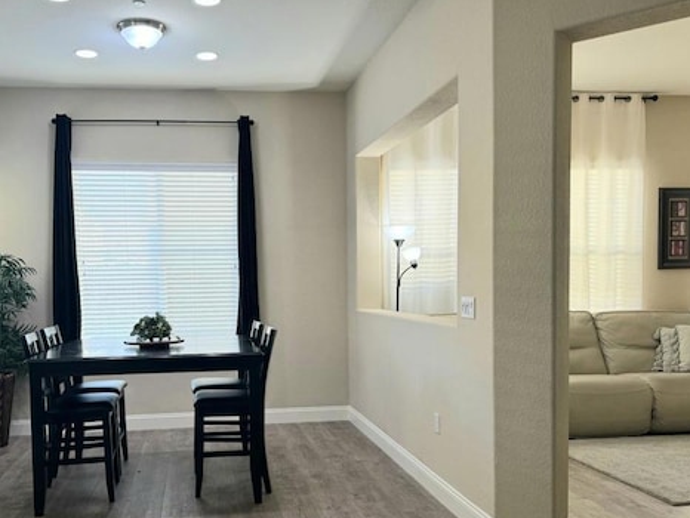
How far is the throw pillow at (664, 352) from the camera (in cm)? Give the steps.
Opposite edges: (667, 327), (665, 372)
Actual size ≈ 38.3 cm
Apparent size = √((667 - 665)² + (372 - 327)²) = 45 px
Focal length ≈ 620 px
Depth = focal length · actual size / apparent size = 620 · 38.3 / 45 = 527.7 cm
